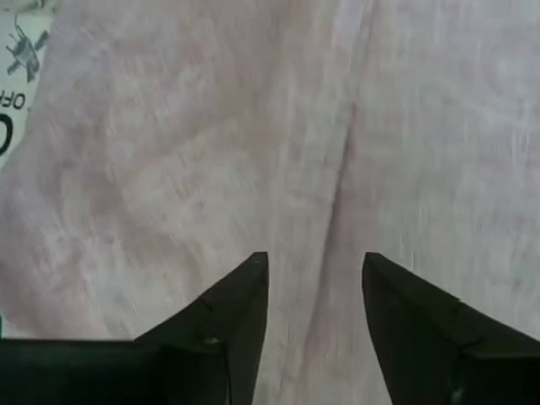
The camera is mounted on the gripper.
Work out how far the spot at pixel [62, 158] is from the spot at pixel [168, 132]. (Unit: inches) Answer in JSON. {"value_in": 2.2}
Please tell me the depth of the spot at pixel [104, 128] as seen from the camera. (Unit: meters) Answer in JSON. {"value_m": 0.201}
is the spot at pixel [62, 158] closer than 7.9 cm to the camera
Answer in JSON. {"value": false}
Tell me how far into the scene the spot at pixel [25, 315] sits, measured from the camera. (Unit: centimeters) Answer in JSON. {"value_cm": 16.7}
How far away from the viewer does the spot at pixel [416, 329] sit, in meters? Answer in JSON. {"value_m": 0.069}
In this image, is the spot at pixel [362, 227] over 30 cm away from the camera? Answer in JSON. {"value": false}
